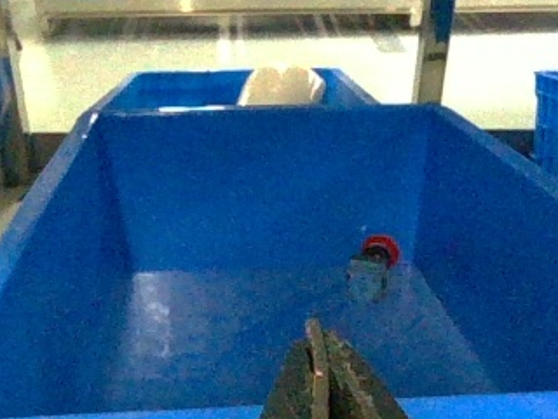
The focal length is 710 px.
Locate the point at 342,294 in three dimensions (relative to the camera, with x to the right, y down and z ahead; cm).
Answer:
(6.2, 8.3, 69.7)

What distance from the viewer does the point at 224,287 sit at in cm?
70.5

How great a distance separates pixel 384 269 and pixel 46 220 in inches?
14.14

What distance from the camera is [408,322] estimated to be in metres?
0.651

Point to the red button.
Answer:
(374, 262)

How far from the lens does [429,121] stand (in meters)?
0.703

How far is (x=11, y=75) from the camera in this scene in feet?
3.412

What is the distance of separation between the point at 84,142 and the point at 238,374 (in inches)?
9.11

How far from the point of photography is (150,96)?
3.637 ft

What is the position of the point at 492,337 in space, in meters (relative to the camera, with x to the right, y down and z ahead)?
(0.168, 0.101, 0.560)

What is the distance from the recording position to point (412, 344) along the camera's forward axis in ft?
2.033

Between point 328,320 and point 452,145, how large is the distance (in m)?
0.196

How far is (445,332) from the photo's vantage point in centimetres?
63.3

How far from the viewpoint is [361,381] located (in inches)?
3.46
